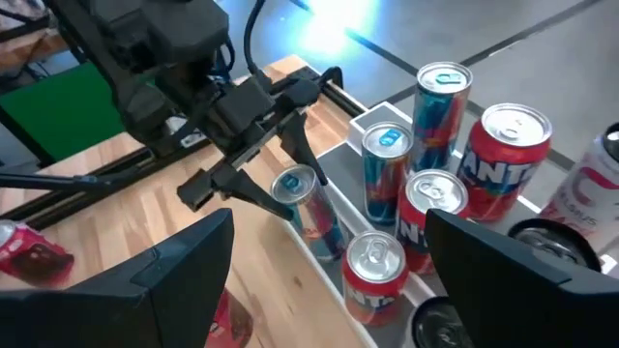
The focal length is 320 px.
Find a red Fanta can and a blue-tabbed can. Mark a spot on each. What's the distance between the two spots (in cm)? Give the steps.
Red Fanta can: at (374, 271), depth ≈ 28.9 cm
Blue-tabbed can: at (297, 191), depth ≈ 31.7 cm
Difference across the image ≈ 10.1 cm
Depth difference = 31.7 - 28.9 = 2.8 cm
Distance = √(difference across the image² + depth difference²) = √(10.1² + 2.8²) = 10.5 cm
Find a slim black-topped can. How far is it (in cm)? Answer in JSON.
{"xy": [546, 235], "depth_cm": 21.7}
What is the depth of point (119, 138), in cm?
73.9
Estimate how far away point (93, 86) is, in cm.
135.9
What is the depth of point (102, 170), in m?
0.652
